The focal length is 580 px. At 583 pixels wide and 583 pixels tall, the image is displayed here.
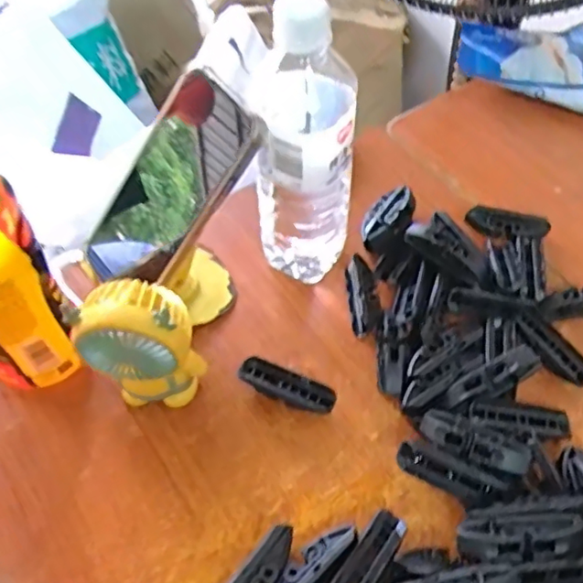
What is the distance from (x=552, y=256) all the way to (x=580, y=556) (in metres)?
0.264

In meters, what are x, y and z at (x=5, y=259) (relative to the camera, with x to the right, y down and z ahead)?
(-0.159, -0.017, 0.341)

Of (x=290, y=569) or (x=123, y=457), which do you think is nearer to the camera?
(x=290, y=569)

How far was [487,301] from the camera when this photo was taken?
44.1 cm

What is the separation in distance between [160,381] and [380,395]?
154 mm

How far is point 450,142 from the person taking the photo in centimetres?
59.3

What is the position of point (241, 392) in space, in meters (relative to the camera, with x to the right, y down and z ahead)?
(-0.036, 0.074, 0.424)

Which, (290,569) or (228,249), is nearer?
(290,569)

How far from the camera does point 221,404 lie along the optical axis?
0.420m

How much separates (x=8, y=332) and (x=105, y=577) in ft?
0.535

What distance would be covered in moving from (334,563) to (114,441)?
6.79 inches

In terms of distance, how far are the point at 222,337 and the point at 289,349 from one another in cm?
5.3

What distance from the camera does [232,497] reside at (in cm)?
38.1

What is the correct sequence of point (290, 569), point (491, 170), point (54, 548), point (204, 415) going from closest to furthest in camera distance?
point (290, 569), point (54, 548), point (204, 415), point (491, 170)

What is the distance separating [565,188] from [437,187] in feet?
0.401

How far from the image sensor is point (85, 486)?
0.392 metres

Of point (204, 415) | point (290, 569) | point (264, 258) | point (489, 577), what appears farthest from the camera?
point (264, 258)

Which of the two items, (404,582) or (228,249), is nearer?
(404,582)

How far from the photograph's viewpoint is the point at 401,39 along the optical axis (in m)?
1.145

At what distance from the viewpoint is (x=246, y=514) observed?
37.2 cm

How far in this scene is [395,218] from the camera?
48.9 centimetres

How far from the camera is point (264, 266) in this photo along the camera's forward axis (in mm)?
495

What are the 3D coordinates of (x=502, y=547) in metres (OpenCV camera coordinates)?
(0.118, 0.144, 0.312)
